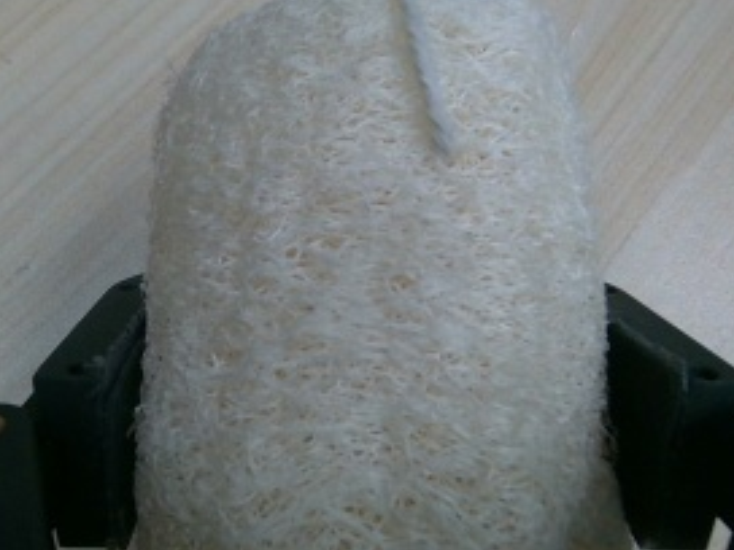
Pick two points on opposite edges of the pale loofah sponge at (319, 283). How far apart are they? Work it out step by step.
Real size ≈ 5.7 cm
Edge pixels: (149, 283), (600, 283)
Apparent size = 600 - 149 = 451 px
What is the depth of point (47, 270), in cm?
12.0
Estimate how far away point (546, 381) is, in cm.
6.5
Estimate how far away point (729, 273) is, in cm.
12.2
